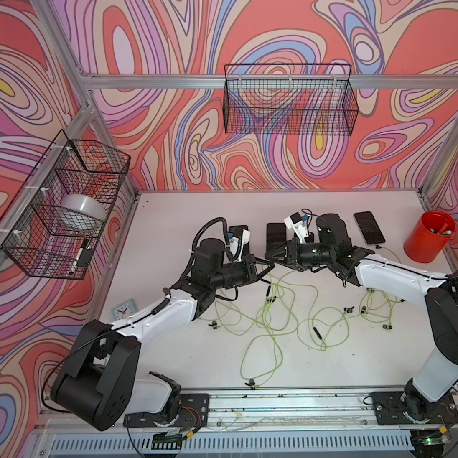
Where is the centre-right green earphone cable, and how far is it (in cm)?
(312, 318), 89.9 cm
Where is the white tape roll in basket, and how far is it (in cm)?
(86, 204), 75.3 cm
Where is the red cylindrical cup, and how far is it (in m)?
(433, 230), 1.013 m
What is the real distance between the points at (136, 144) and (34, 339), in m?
0.671
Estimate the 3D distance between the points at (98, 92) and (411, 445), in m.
1.274
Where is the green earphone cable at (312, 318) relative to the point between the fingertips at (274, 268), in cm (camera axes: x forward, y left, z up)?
8.5, -11.3, -15.8
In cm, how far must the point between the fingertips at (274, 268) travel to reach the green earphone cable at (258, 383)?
29.9
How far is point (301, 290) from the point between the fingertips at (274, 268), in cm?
19.1
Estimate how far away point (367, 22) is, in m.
0.823
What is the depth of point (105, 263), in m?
1.072
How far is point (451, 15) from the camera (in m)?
0.801
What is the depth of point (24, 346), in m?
0.713
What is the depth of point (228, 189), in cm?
126.1
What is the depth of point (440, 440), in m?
0.711
